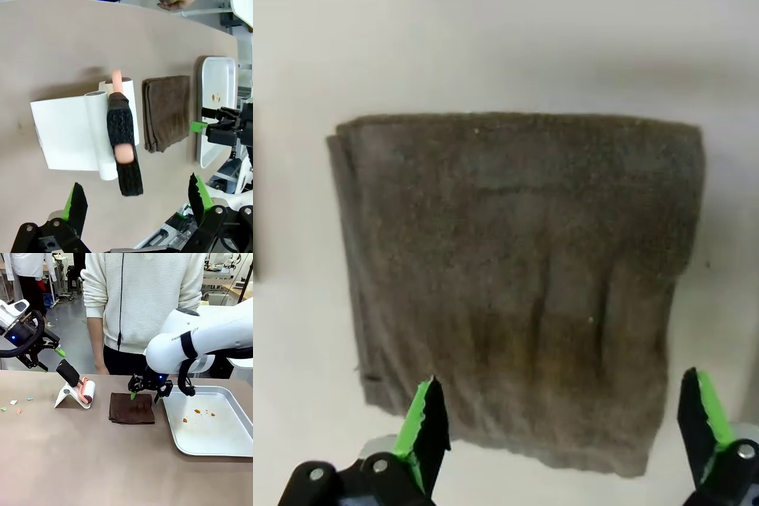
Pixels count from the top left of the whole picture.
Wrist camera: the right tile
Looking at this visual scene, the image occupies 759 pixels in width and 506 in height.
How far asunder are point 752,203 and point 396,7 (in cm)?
17.5

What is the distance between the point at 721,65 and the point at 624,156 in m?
0.06

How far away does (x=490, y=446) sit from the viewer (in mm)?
218

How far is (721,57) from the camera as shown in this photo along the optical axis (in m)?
0.14

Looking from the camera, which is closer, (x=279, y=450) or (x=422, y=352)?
(x=422, y=352)

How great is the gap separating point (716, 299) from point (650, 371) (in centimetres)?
4.1

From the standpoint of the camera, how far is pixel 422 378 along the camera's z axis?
0.21 m

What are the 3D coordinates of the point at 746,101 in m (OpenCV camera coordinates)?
(0.094, -0.058, 0.143)

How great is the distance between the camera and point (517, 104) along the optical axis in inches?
6.71

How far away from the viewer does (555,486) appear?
0.21 metres

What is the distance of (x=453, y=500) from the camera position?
0.794ft

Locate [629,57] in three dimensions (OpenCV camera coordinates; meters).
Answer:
(0.049, -0.076, 0.153)

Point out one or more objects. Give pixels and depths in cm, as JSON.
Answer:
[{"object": "brown cloth", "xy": [518, 274], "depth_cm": 18.2}]

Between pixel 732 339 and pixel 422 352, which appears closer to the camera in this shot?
pixel 732 339

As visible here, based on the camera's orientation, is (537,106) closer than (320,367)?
Yes

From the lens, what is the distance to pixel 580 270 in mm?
173

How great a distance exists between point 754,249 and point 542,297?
0.09 m

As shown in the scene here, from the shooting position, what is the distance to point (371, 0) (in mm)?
176
